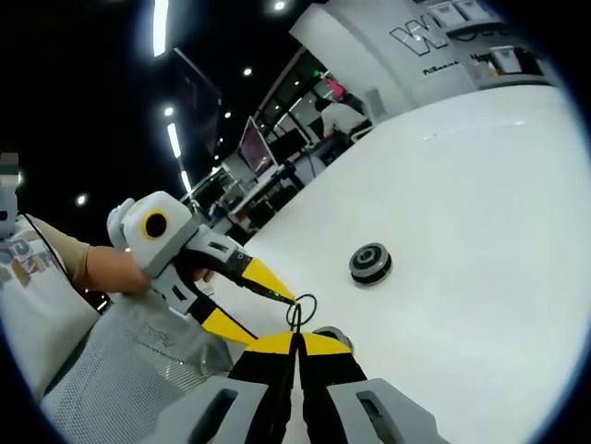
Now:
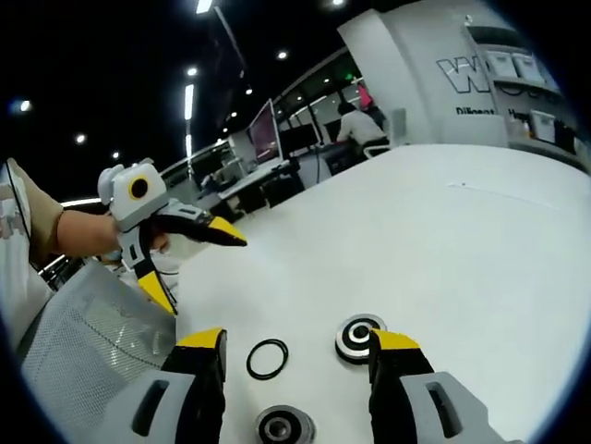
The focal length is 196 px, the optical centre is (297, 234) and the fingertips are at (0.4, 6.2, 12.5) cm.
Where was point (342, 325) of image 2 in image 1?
[352, 257]
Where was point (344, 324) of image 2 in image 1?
[354, 256]
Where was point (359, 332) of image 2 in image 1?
[365, 255]
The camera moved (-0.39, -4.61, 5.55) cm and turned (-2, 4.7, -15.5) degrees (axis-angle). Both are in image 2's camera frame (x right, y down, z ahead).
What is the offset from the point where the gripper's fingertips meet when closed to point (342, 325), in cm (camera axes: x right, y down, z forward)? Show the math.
Match in image 1: (352, 257)
Lens distortion: too large to triangulate
Depth ≈ 14.8 cm
Right of the camera ≈ 3.7 cm
Down from the camera ≈ 7.6 cm
From the fingertips = (right, down, depth) − fingertips = (3.7, 7.6, 14.8) − (0.4, 6.2, 12.5) = (3.3, 1.4, 2.3) cm
Between the fingers? no
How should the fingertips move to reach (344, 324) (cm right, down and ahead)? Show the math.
Match in image 1: (354, 256)
Lens distortion: too large to triangulate
Depth ≈ 14.8 cm
Right of the camera ≈ 3.9 cm
Down from the camera ≈ 7.5 cm
From the fingertips = (right, down, depth) − fingertips = (3.9, 7.5, 14.8) − (0.4, 6.2, 12.5) = (3.5, 1.3, 2.3) cm
Between the fingers? no
